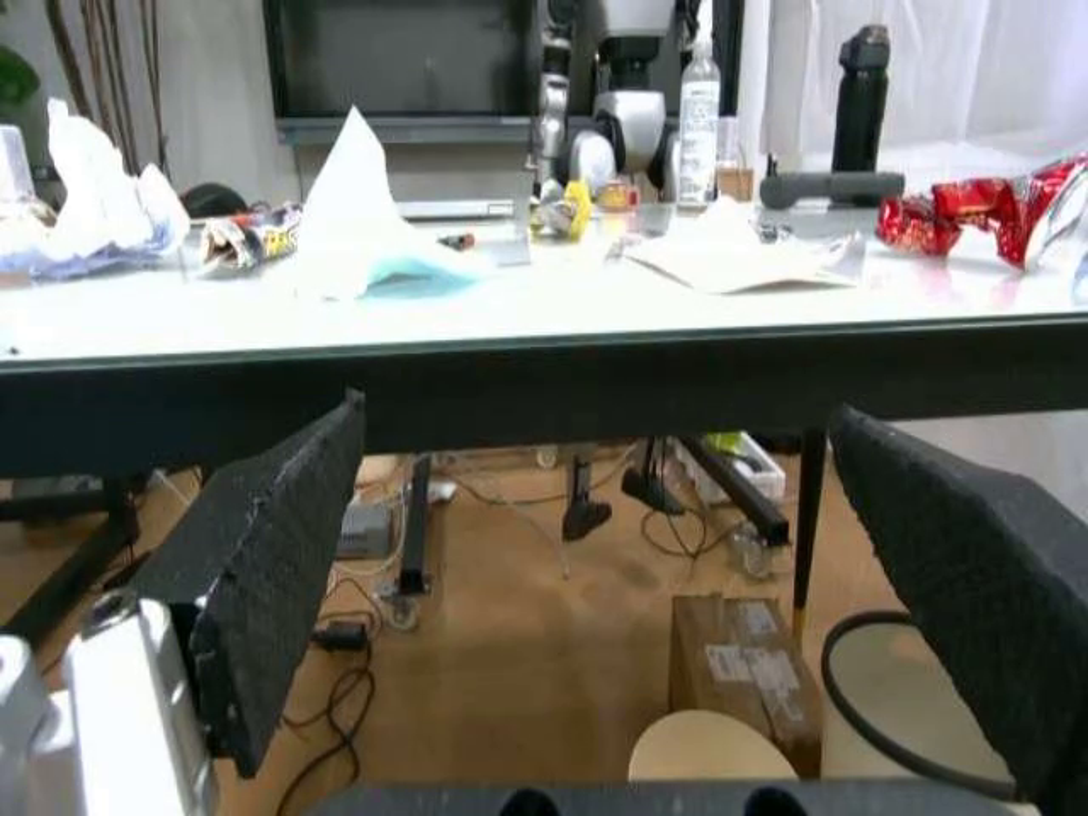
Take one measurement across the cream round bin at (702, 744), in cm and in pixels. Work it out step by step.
Actual size ≈ 19.1 cm
Opposite edges: (634, 746), (770, 744)
Apparent size = sqrt((770 - 634)^2 + (746 - 744)^2) = 136 px
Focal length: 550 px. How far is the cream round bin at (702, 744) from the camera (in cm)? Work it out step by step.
Distance = focal length * actual size / apparent size = 550 * 19.1 / 136 = 77.2 cm
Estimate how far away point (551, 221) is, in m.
0.565
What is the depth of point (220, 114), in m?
2.335
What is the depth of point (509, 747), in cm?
108.8
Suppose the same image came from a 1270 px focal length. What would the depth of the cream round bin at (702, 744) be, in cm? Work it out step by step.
Distance = focal length * actual size / apparent size = 1270 * 19.1 / 136 = 178.4 cm
